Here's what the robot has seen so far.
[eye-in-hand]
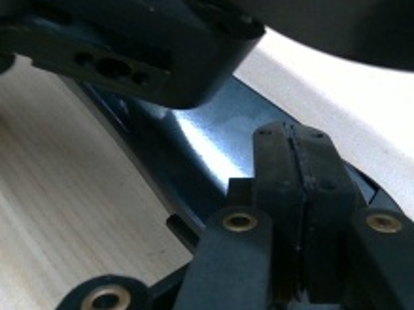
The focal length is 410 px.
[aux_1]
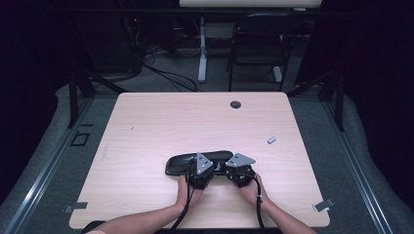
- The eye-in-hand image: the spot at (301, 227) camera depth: 0.072 metres
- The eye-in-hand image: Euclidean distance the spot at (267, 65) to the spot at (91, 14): 0.101 metres
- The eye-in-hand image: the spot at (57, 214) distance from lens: 0.125 metres
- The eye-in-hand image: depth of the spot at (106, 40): 0.071 metres
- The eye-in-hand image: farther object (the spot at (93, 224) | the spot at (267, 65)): the spot at (267, 65)
